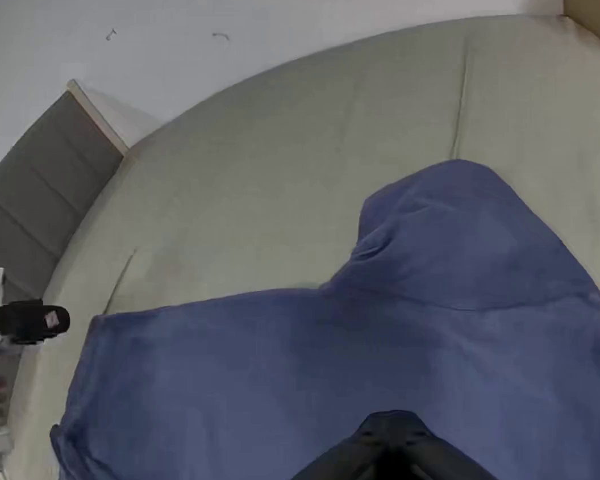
From where this photo was taken, how far away is pixel column 428, row 218? [centimeters] Use a full sentence.
Pixel column 428, row 218 appears at a camera distance of 26.6 cm.
What's the distance from my viewpoint to pixel column 255, row 287? [centimeters] Use a full sentence.
The distance between the lens and pixel column 255, row 287 is 32.6 cm.
From where this photo was taken, how far away is pixel column 336, row 207? [centimeters] Use a full sentence.
Pixel column 336, row 207 is at a depth of 34.5 cm.
I need the actual distance from pixel column 336, row 207 to pixel column 585, row 408, not the on-screen one. [centimeters] Use a full sentence.
Measured point to point, pixel column 336, row 207 and pixel column 585, row 408 are 29.5 cm apart.
